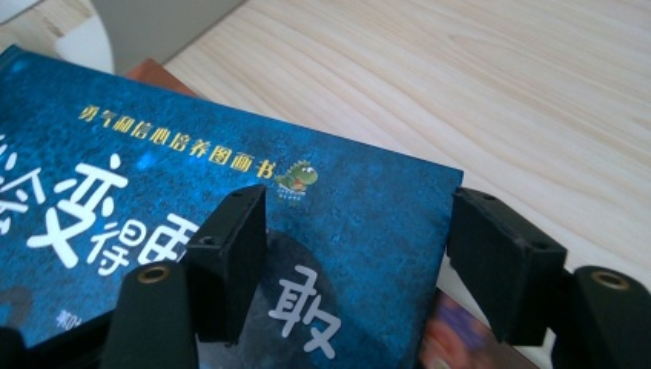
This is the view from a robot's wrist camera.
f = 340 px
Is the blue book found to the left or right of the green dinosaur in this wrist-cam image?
left

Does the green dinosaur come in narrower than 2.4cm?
yes

